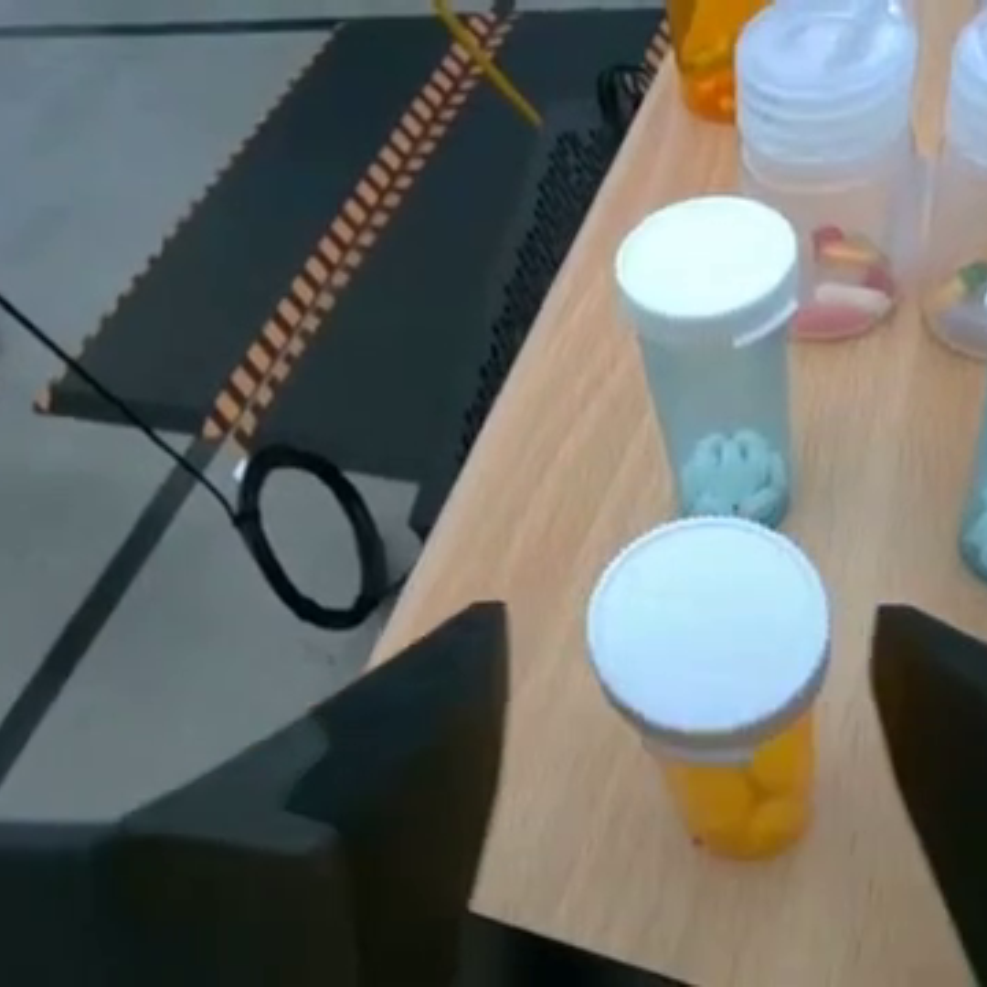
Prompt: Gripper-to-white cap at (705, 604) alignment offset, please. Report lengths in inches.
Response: 0.0 inches right and 0.5 inches up

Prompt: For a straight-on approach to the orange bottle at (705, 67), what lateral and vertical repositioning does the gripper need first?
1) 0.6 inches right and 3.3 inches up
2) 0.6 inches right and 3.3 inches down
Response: 1) 0.6 inches right and 3.3 inches up

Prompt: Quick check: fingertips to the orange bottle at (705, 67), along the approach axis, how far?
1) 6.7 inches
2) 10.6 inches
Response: 1) 6.7 inches

